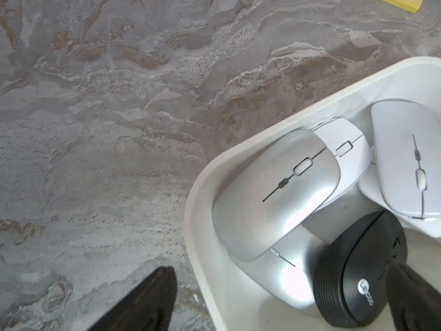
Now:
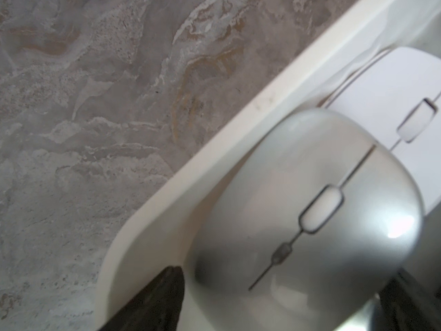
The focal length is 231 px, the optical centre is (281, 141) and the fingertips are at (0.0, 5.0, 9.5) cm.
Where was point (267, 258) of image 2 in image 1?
[276, 184]
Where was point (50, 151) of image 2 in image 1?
[118, 124]
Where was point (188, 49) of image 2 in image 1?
[234, 90]
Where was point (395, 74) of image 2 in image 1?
[337, 128]
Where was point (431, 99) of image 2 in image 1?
[351, 141]
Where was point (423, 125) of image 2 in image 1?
[346, 151]
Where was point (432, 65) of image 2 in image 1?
[353, 128]
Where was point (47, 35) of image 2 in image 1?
[144, 56]
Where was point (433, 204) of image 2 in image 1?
[346, 187]
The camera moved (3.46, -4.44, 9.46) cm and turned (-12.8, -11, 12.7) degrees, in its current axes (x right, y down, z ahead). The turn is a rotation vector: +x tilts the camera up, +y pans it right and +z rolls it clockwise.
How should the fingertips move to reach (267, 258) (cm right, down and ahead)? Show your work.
Same point in image 1: (276, 184)
Lens distortion: small
Without the rotation = (276, 184) rotated by (12.8, 11, -12.7) degrees = (324, 128)
Shift in y = 128 - 258 = -130 px
Pixels from centre = 128 - 141 = -13 px
Depth = (focal length * move down - pixels from centre * move ahead) / shift = (231 * (-4.44) - (-13) * 9.46) / (-130) = (-1025.64 - (-122.98)) / (-130) = -902.66 / (-130) = 6.9 cm
Right of the camera ~ -0.4 cm
Down from the camera ~ 3.3 cm
Offset = (right, down, depth) - fingertips = (-0.4, 3.3, 6.9) - (0.0, 5.0, 9.5) = (-0.4, -1.7, -2.6) cm
Would the fingertips close on that exact spot? no
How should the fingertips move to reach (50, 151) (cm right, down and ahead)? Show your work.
Same point in image 1: (118, 124)
Lens distortion: small
Without the rotation = (118, 124) rotated by (12.8, 11, -12.7) degrees = (169, 105)
Shift in x = 169 - 50 = 119 px
Pixels from centre = 169 - 281 = -112 px
Depth = (focal length * move right - pixels from centre * move ahead) / shift = (231 * 3.46 - (-112) * 9.46) / 119 = (799.26 - (-1059.52)) / 119 = 1858.78 / 119 = 15.6 cm
Right of the camera = (x - centre x) * depth / focal length = (50 - 281) * 15.6 / 231 = -15.6 cm
Down from the camera = (y - centre y) * depth / focal length = (151 - 141) * 15.6 / 231 = 0.7 cm
Offset = (right, down, depth) - fingertips = (-15.6, 0.7, 15.6) - (0.0, 5.0, 9.5) = (-15.6, -4.3, 6.1) cm
Would the fingertips close on that exact spot? no
